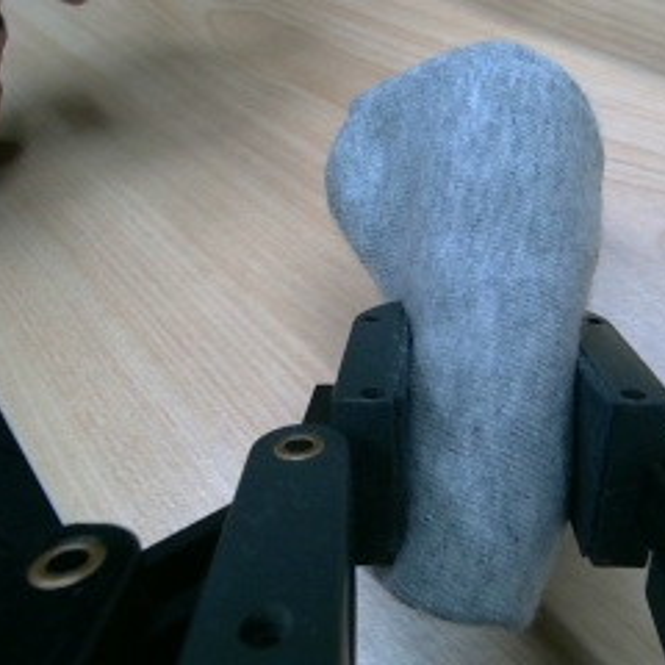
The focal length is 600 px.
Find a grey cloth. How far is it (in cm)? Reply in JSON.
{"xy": [464, 159], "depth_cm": 7.9}
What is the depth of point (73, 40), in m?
0.26
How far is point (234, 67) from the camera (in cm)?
21.4
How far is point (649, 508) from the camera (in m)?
0.07
